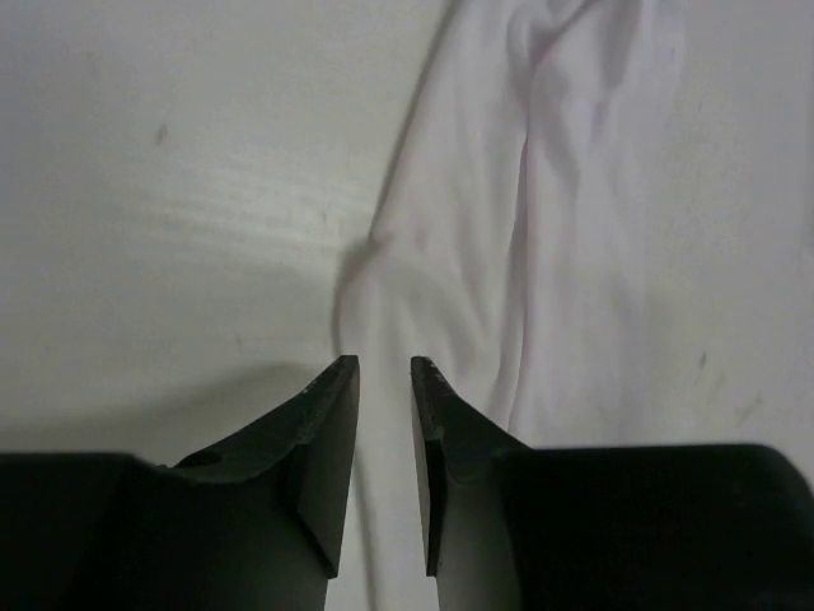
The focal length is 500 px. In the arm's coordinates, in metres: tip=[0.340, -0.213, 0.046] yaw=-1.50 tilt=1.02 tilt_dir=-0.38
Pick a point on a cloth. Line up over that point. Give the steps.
Cloth: at (501, 267)
Going straight down, the gripper lands at: (331, 359)
Error right in the picture ≈ 0.082 m
Error up in the picture ≈ 0.035 m
Picture right, in the arm's axes = (cos(yaw), sin(yaw)) = (cos(-1.50), sin(-1.50)) = (0.071, -0.997)
Picture up, in the arm's axes = (-sin(yaw), cos(yaw)) = (0.997, 0.071)
Move = error right × picture right + error up × picture up = 0.082 × (0.071, -0.997) + 0.035 × (0.997, 0.071) = (0.041, -0.079) m
Goal = tip + move = (0.340, -0.213) + (0.041, -0.079) = (0.381, -0.292) m
Length of the move = √(0.041² + (-0.079)²) = 0.089 m
Lined up already (within 0.02 m)? 0.089 ≥ 0.02, so no
